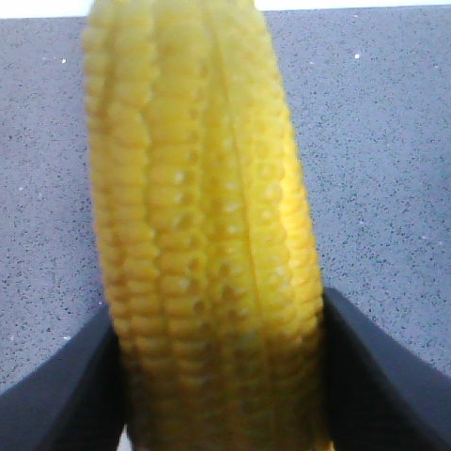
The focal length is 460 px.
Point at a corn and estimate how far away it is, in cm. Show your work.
Position in the image: (211, 282)
Opposite edges: (98, 242), (307, 210)
Size in the image = √((307 − 98)² + (242 − 210)²) = 211 px
True size ≈ 4.4 cm
Depth = focal length × true size / size in the image = 460 × 4.4 / 211 = 9.6 cm
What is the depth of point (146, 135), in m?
0.086
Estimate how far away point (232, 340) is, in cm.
9.0
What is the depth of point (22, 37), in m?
0.457
